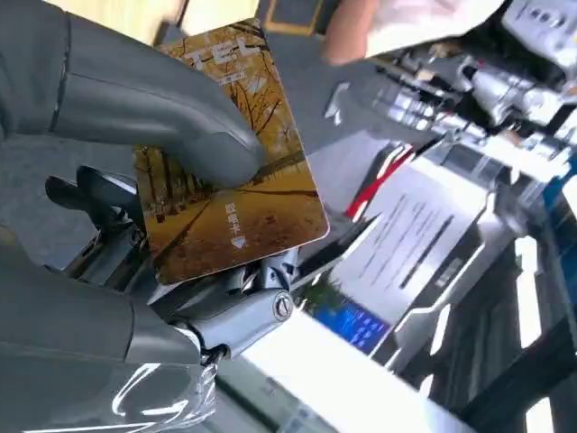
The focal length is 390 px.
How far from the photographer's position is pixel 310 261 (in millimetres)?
1480

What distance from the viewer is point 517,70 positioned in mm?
1848

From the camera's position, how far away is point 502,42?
6.045 feet

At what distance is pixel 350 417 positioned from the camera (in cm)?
314.6

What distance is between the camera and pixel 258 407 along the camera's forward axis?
3.489 metres

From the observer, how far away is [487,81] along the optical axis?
1840mm

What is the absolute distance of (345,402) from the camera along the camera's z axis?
326.3 centimetres

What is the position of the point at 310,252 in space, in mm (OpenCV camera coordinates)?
(83, 140, 1545)

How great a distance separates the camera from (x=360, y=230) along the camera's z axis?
1.510 metres

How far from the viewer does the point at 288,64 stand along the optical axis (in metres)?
2.488
